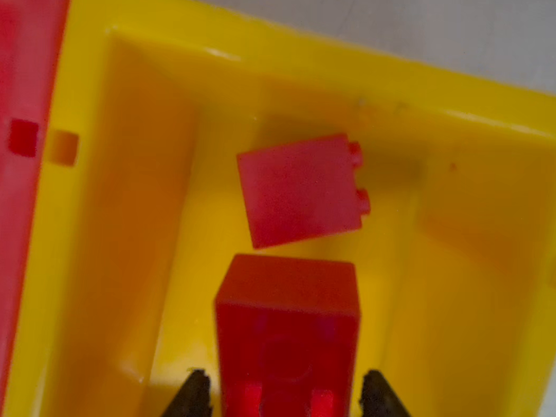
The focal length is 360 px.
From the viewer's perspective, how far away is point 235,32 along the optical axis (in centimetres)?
7.3

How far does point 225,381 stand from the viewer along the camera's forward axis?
0.286 ft

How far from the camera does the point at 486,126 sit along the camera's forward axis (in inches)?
2.96

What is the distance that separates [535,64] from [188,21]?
0.149m

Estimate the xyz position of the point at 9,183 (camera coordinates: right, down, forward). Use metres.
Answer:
(-0.057, -0.005, 0.077)

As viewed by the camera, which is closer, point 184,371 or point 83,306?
point 83,306

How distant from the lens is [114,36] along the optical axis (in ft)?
0.247

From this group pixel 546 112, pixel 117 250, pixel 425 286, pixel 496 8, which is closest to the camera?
pixel 546 112

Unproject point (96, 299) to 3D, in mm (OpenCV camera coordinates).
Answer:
(-48, 22, 96)

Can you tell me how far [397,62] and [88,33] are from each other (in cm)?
6.4

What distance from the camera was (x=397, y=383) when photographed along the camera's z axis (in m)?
0.132

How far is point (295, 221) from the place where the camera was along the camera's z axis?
0.389 ft

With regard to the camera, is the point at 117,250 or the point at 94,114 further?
the point at 117,250

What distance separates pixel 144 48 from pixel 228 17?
21 mm

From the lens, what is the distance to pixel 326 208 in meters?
0.118

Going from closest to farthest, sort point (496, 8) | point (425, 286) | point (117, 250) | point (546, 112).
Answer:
point (546, 112)
point (117, 250)
point (425, 286)
point (496, 8)

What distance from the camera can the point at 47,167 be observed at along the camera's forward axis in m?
0.077

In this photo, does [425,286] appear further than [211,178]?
No

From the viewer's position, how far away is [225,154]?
148 millimetres

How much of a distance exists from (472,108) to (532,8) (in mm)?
114

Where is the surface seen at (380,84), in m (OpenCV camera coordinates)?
(0.022, -0.024, 0.074)

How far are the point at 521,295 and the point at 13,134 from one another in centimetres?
11.6

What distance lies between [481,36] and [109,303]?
169 mm
